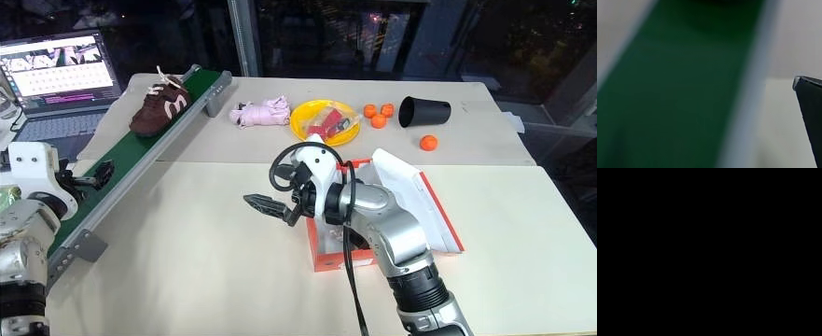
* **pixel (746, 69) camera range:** 18cm
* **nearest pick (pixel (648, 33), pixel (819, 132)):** Pixel (819, 132)
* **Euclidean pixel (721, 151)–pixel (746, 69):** 6cm
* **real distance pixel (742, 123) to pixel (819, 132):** 6cm
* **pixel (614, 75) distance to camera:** 18cm
